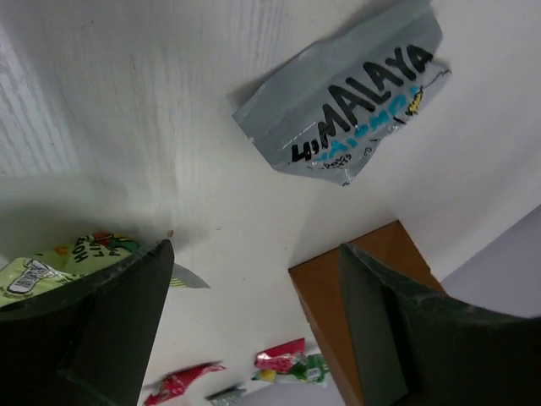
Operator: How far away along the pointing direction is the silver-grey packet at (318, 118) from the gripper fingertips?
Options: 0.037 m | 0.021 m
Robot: 0.037 m
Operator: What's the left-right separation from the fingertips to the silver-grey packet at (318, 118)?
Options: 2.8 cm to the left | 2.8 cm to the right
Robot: 2.8 cm to the right
